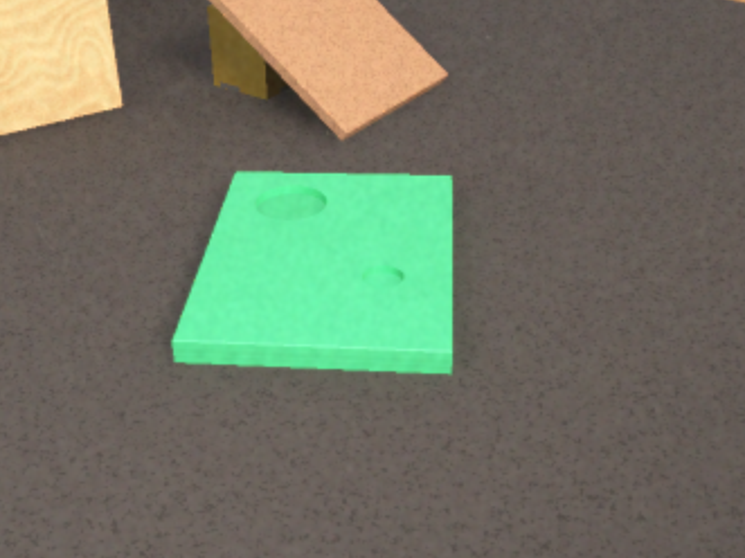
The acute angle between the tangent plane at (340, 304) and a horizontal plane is 0°.
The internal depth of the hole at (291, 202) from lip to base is 0.4 cm.
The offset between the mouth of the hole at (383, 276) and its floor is 0.3 cm.
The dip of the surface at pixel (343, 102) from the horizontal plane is 34°.
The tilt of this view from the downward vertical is 58°.
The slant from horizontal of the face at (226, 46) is 90°.
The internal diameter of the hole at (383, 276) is 1.5 cm.
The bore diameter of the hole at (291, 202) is 2.9 cm.
